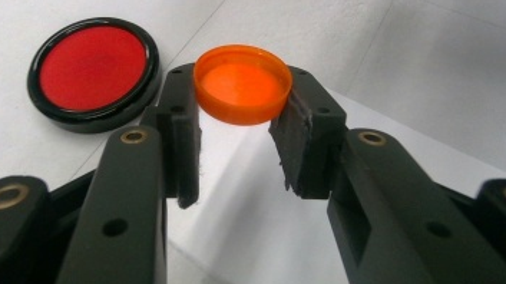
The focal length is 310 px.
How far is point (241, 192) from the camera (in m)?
0.141
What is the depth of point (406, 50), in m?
0.179
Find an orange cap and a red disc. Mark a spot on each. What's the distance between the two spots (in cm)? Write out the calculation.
Orange cap: pixel (242, 81), depth ≈ 8.3 cm
Red disc: pixel (93, 66), depth ≈ 16.3 cm
Gap across the image ≈ 7.3 cm
Depth gap = 16.3 - 8.3 = 8.0 cm
Straight-line distance = √(gap across the image² + depth gap²) = √(7.3² + 8.0²) = 10.8 cm
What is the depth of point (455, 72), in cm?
17.0
